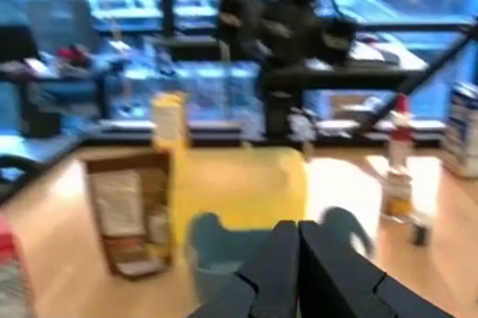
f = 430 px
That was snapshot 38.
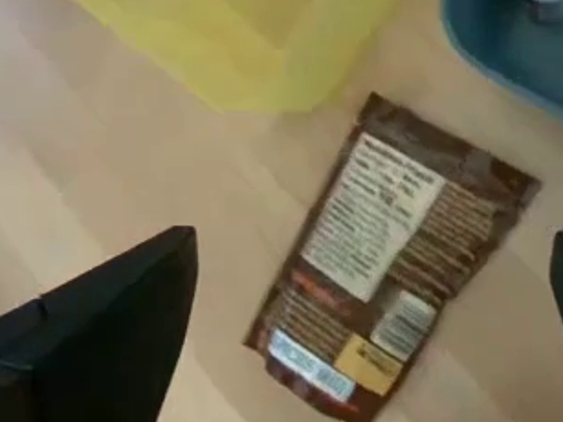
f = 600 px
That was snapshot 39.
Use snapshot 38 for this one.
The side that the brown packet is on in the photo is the left.
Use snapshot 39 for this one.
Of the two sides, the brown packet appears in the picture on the right.
